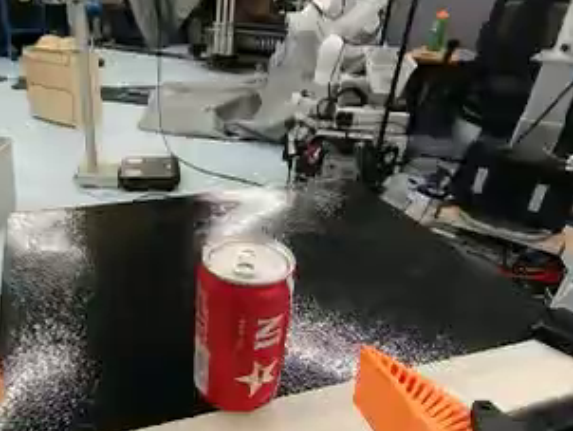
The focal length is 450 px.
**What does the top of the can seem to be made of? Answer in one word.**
Metal

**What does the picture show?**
A red drink can stands on a shiny black surface with an orange ridged gripper finger nearby, in a cluttered workshop-like room with equipment and cables behind.

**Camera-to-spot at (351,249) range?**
~1.7 feet

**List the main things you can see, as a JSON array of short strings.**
["red can", "shiny black surface", "orange ridged gripper finger", "grey cloth on the floor", "black box on the floor", "cable", "tan box-like object", "metal post", "green bottle with orange top"]

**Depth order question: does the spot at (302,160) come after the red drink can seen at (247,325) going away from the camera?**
yep

